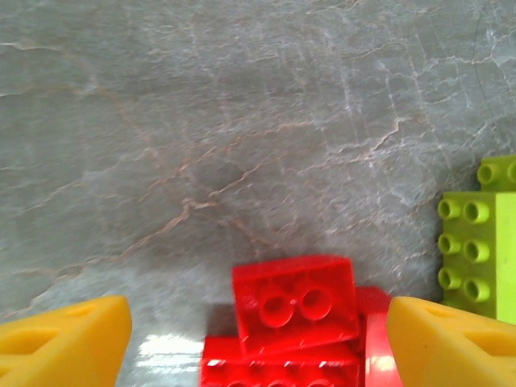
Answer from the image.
Measuring each object's horizontal distance from the right edge of the image, which is farther, the lime brick at x=480, y=254 or the upturned red brick at x=296, y=302?
the upturned red brick
Explaining to a person looking back at the camera: is the lime brick at x=480, y=254 on their right or left relative to the upturned red brick at x=296, y=302?
left
